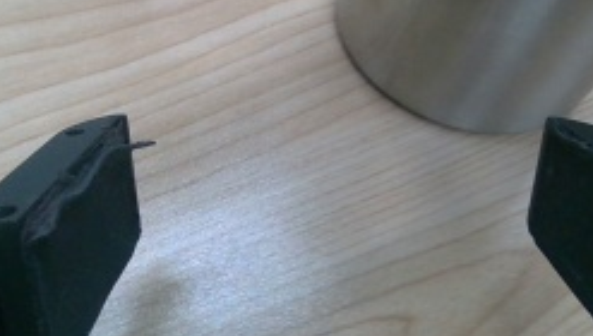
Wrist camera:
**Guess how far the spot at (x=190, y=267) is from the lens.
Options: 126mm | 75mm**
126mm

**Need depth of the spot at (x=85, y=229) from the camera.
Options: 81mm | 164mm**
81mm

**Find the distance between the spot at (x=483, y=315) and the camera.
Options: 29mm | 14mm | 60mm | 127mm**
127mm

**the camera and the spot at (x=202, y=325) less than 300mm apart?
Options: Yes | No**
Yes

